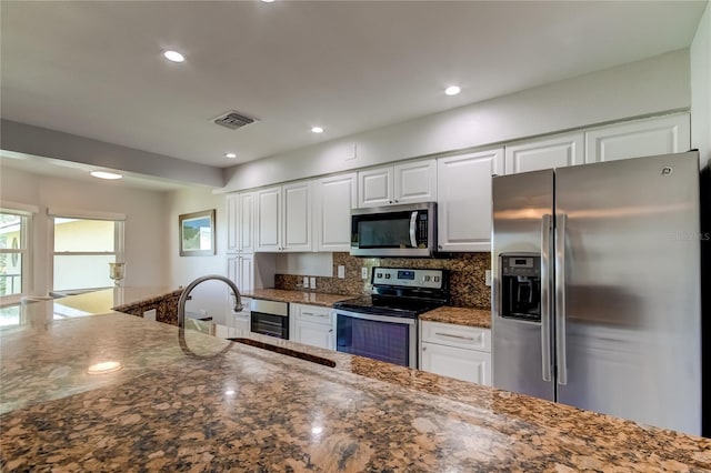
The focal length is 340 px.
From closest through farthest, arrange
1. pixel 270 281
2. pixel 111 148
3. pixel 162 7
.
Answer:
pixel 162 7
pixel 111 148
pixel 270 281

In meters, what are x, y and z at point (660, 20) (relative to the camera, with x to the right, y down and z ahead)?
(1.45, -1.03, 1.62)

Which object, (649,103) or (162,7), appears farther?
(649,103)

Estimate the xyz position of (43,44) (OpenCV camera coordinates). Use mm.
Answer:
(-1647, -1013, 1794)

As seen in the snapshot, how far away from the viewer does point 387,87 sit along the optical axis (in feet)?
7.47

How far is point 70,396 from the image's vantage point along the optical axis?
70cm

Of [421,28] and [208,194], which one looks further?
[208,194]

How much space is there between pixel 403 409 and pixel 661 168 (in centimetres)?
165

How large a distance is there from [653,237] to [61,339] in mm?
2403

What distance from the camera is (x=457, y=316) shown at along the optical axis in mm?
2412

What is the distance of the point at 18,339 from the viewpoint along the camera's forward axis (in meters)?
1.20

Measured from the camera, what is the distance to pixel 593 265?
162 cm

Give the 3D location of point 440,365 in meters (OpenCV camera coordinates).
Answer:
(0.59, 0.90, 2.37)

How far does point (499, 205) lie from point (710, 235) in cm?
91

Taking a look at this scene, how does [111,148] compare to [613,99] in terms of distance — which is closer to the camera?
[613,99]

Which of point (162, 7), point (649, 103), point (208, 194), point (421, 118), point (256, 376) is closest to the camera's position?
point (256, 376)

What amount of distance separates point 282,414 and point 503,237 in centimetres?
166

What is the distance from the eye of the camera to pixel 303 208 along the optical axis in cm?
364

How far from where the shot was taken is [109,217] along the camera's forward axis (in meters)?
5.20

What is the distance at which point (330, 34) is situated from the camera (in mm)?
1738

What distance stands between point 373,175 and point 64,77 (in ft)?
7.39

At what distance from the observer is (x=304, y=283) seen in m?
4.06

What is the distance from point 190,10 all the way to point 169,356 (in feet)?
4.97
